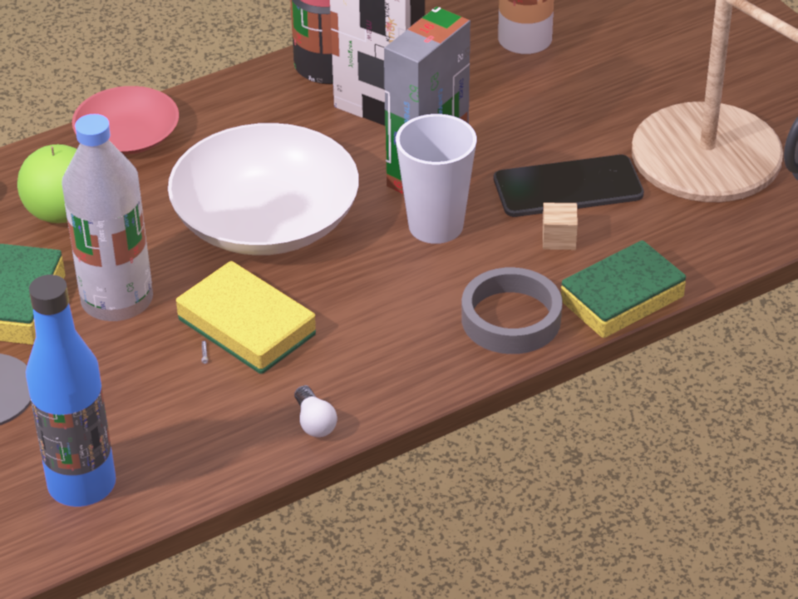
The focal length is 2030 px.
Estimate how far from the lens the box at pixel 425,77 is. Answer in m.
1.96 meters
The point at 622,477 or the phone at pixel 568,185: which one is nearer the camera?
the phone at pixel 568,185
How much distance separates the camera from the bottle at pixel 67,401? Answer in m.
1.68 meters
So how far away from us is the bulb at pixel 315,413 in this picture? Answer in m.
1.80 meters
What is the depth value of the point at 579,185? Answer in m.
2.06 meters
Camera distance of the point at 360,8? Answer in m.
2.07 meters
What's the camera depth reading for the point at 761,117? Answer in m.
2.16 meters
